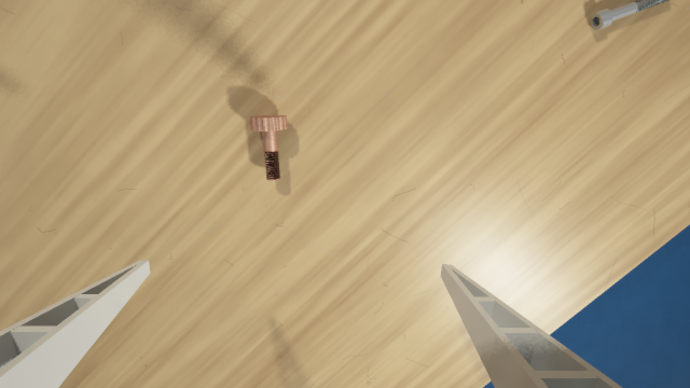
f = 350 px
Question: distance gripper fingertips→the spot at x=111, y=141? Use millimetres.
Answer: Approx. 134 mm

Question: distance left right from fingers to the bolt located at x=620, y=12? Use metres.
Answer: Right: 0.167 m

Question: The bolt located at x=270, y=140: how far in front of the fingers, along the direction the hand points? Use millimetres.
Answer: Approx. 66 mm

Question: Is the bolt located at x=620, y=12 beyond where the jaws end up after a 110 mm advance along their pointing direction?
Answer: No

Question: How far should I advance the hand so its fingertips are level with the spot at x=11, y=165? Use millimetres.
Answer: Approx. 72 mm

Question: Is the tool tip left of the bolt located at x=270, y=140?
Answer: No

